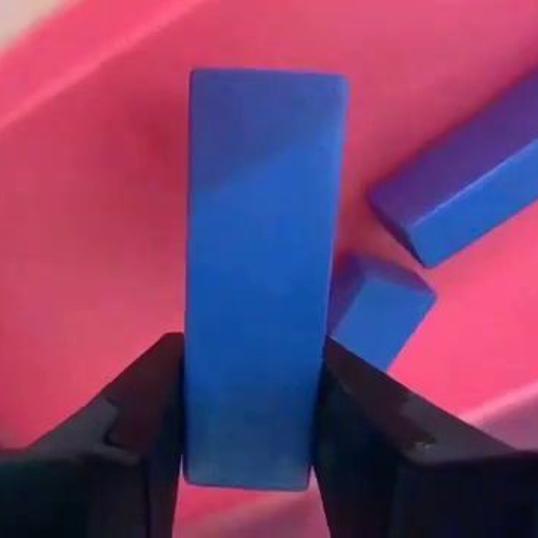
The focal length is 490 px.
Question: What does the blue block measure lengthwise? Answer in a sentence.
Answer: Based on the photo, the length of the blue block is estimated at 7 centimetres.

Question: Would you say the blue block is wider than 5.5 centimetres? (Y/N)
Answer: N

